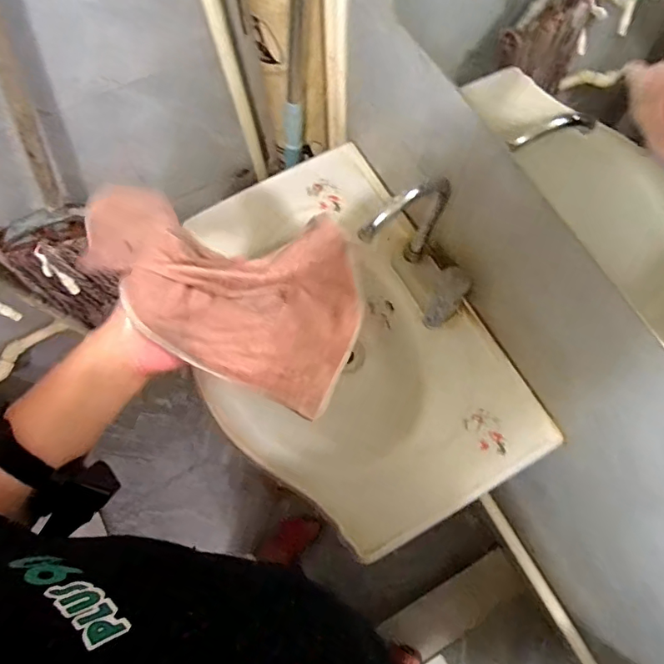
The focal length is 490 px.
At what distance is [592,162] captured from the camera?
714mm

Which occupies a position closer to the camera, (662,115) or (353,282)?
(353,282)

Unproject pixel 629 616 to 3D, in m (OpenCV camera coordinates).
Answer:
(0.481, 0.461, 0.788)

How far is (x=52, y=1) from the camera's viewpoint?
626 mm

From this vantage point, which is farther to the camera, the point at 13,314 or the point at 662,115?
the point at 13,314

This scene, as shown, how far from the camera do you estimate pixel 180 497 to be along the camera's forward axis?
142.6cm

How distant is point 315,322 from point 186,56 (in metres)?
0.598

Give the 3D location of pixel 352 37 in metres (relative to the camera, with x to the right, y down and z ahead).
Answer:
(0.029, -0.423, 0.697)

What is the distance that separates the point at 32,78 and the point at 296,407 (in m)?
0.608

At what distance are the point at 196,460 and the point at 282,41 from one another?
116.2cm

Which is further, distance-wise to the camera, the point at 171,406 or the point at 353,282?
the point at 171,406

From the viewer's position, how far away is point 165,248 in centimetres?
42.2

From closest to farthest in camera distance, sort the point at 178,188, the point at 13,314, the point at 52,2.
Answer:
the point at 52,2 < the point at 13,314 < the point at 178,188

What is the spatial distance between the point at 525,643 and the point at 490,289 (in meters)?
1.038

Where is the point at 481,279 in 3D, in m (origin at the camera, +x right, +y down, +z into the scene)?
(0.210, -0.073, 0.682)

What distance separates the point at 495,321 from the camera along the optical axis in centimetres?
71.4

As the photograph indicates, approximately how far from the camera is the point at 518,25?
41.00 inches

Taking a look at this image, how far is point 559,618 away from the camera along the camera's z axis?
102.9 cm

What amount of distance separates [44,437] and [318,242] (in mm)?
294

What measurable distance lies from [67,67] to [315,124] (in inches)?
15.68

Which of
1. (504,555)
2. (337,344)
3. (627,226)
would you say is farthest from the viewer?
(504,555)

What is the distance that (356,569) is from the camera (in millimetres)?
1316

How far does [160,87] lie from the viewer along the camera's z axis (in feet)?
2.734
